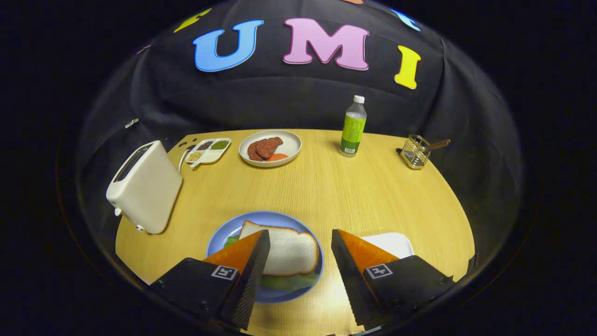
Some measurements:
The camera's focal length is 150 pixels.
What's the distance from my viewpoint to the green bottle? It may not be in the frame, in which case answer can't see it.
~15.5 inches

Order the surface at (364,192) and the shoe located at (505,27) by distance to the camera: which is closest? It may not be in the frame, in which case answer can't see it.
can't see it

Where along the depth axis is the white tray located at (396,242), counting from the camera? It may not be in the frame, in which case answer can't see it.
~9.5 inches

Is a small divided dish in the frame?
yes

